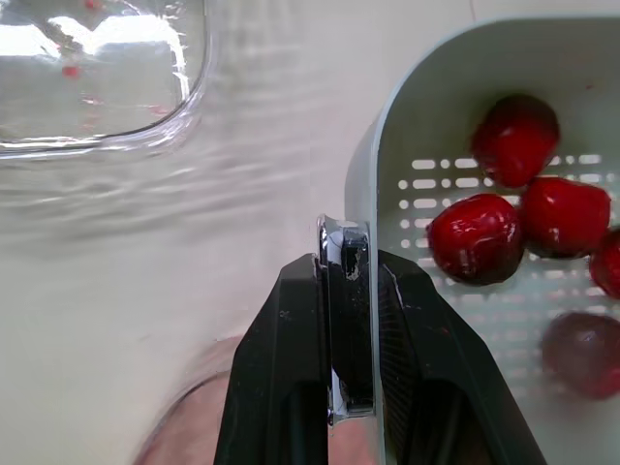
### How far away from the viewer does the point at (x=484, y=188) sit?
139 millimeters

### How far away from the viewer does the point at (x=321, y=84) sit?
228 millimeters

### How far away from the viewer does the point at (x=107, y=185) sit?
205 millimeters

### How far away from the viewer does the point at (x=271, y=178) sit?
224 millimeters

